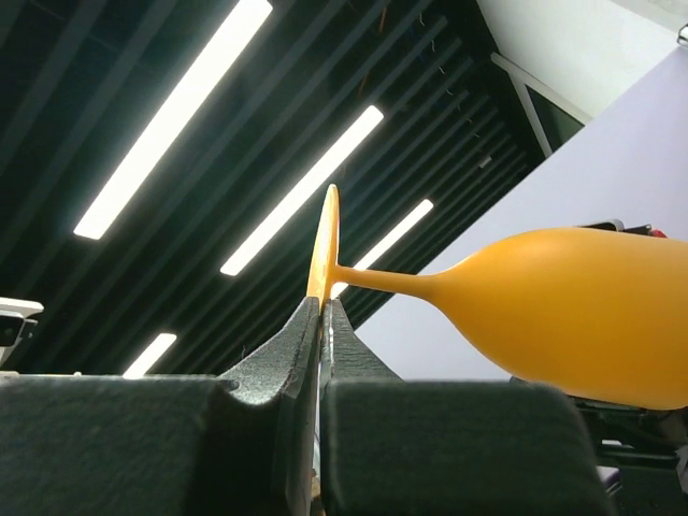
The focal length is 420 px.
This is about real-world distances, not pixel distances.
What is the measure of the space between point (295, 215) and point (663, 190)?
1799mm

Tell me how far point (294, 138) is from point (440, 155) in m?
0.977

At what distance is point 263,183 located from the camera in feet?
6.500

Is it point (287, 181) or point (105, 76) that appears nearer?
point (105, 76)

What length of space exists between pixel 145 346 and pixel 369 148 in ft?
5.694

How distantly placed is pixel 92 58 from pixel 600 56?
162.1 cm

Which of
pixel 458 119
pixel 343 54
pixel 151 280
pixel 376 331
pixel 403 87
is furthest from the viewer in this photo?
pixel 458 119

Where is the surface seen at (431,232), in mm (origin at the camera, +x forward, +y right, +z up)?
(3026, 655, 162)

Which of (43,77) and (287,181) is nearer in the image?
(43,77)

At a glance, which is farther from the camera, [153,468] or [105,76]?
[105,76]

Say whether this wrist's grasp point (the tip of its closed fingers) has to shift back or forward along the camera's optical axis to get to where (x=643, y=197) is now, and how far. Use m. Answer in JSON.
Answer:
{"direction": "forward", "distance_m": 0.522}

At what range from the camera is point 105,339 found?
2355mm

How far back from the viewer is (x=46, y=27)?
49.47 inches

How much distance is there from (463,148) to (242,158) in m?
1.363

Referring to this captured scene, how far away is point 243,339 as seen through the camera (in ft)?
9.709

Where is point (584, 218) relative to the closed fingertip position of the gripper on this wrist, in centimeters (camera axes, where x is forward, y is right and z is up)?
(56.5, 42.5, 8.2)

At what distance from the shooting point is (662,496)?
0.290m

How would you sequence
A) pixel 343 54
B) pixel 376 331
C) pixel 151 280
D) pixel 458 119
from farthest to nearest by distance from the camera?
pixel 458 119, pixel 151 280, pixel 343 54, pixel 376 331

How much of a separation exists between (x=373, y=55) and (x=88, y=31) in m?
1.026

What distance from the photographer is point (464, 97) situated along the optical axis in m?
2.173

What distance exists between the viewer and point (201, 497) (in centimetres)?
3.3

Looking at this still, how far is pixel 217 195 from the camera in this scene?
1.904 metres

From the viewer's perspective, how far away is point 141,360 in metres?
2.514

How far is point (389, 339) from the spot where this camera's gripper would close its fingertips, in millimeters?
752

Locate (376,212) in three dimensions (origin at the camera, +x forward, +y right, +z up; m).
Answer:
(2.566, 0.219, 0.262)

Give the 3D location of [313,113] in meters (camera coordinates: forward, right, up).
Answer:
(1.853, -0.122, 0.629)

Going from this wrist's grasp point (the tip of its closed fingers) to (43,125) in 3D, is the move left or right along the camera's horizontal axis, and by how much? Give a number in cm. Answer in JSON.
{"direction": "left", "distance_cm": 101.9}
